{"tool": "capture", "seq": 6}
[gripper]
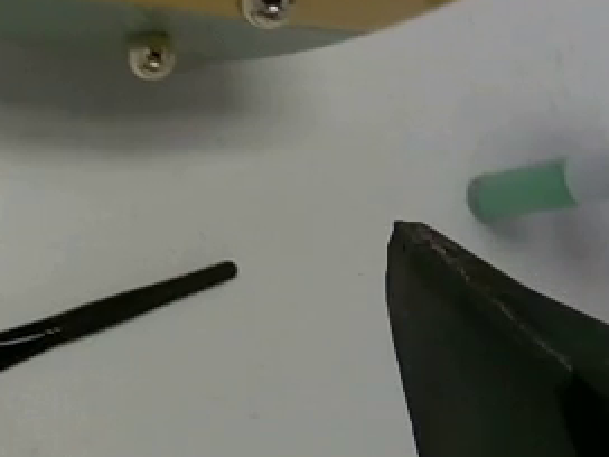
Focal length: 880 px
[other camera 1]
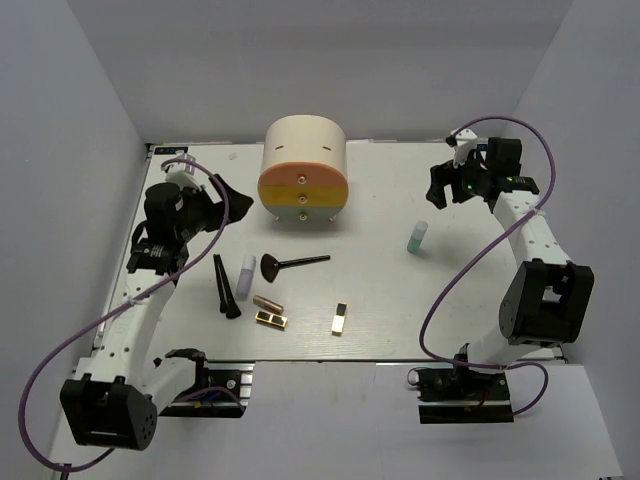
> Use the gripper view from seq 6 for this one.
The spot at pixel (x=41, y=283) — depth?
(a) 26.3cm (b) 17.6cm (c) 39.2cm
c
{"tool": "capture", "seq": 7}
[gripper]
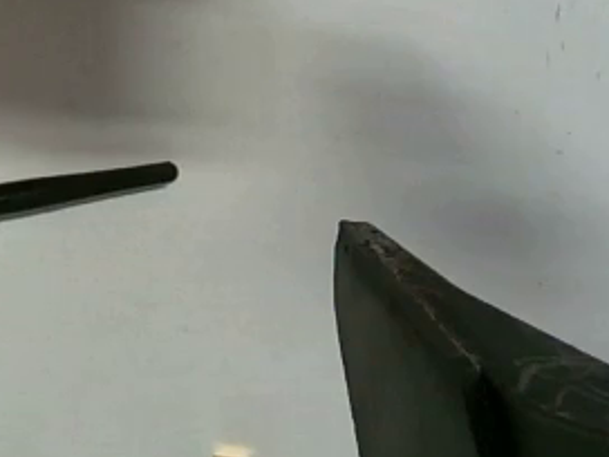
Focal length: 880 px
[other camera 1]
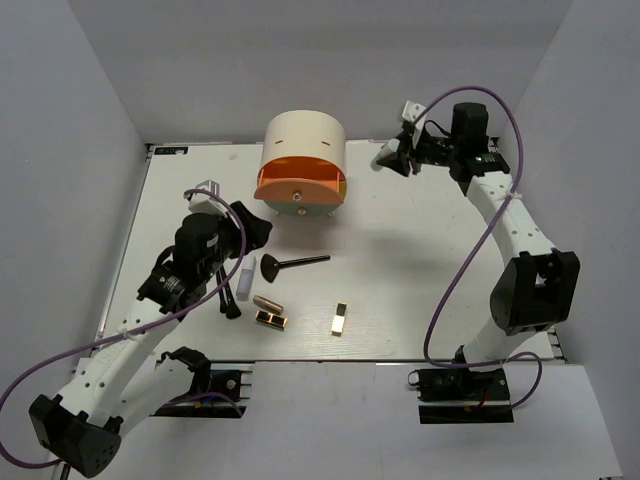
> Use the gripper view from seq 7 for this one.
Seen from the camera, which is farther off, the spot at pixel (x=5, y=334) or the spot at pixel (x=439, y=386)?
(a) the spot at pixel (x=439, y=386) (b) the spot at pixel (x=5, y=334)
b
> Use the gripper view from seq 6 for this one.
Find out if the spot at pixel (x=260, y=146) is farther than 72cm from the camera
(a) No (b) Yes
a
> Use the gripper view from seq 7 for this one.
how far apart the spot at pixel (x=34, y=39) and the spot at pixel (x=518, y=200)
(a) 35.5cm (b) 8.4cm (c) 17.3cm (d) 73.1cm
a
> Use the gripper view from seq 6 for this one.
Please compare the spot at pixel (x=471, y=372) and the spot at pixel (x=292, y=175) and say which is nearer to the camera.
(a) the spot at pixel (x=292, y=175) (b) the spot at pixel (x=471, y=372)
b
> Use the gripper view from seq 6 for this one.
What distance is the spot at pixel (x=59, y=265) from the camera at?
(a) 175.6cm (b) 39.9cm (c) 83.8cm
b
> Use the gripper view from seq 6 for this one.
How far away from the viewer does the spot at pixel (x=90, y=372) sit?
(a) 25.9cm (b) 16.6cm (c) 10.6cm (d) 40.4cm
d
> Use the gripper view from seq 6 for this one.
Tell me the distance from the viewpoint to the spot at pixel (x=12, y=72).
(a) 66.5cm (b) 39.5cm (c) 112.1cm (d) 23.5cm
b
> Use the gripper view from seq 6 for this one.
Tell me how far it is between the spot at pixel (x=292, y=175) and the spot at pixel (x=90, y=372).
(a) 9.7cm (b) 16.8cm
b
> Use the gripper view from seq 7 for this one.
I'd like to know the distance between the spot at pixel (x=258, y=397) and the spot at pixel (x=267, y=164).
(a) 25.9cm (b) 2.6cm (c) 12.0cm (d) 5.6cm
c
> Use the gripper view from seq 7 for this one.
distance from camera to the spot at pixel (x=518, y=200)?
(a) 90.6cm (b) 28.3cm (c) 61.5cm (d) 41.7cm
c
